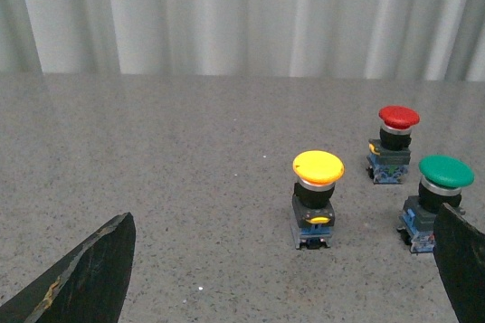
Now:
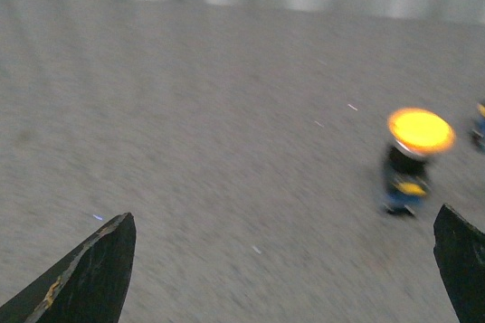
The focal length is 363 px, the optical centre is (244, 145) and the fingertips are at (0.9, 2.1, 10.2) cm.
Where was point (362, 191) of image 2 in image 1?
[280, 230]
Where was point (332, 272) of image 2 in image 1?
[259, 310]
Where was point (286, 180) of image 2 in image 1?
[209, 230]
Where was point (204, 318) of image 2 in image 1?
out of view
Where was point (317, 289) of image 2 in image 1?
out of view
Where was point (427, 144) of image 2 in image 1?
[325, 177]
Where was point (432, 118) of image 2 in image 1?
[325, 154]
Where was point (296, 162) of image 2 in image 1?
[217, 212]
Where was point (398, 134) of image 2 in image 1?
[301, 173]
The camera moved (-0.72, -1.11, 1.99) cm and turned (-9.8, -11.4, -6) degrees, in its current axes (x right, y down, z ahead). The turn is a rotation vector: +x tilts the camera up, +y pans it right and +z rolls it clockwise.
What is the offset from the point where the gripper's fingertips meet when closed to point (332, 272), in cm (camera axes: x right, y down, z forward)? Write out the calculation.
Match in image 1: (259, 310)
Lens distortion: small
Corrected for the turn = (259, 310) rotated by (9.8, 11.4, 6) degrees = (316, 247)
Parallax in y = 247 - 272 = -25 px
Pixels from centre = 247 - 145 = 102 px
Depth = (focal length * move down - pixels from centre * move ahead) / parallax = (363 * (-1.11) - 102 * 1.99) / (-25) = (-402.93 - 202.98) / (-25) = -605.91 / (-25) = 24.2 cm
Right of the camera = (x - centre x) * depth / focal length = (332 - 244) * 24.2 / 363 = 5.9 cm
Down from the camera = (y - centre y) * depth / focal length = (272 - 145) * 24.2 / 363 = 8.5 cm
Offset = (right, down, depth) - fingertips = (5.9, 8.5, 24.2) - (0.9, 2.1, 10.2) = (5.0, 6.4, 14.0) cm
If I closed now, would that point be between the fingertips? no
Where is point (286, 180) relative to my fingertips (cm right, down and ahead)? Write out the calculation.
Match in image 1: (209, 230)
Lens distortion: small
Corrected for the turn = (209, 230) rotated by (9.8, 11.4, 6) degrees = (276, 166)
Parallax in y = 166 - 180 = -14 px
Pixels from centre = 166 - 145 = 21 px
Depth = (focal length * move down - pixels from centre * move ahead) / parallax = (363 * (-1.11) - 21 * 1.99) / (-14) = (-402.93 - 41.79) / (-14) = -444.72 / (-14) = 31.8 cm
Right of the camera = (x - centre x) * depth / focal length = (286 - 244) * 31.8 / 363 = 3.7 cm
Down from the camera = (y - centre y) * depth / focal length = (180 - 145) * 31.8 / 363 = 3.1 cm
Offset = (right, down, depth) - fingertips = (3.7, 3.1, 31.8) - (0.9, 2.1, 10.2) = (2.8, 1.0, 21.6) cm
If I closed now, would that point be between the fingertips? no
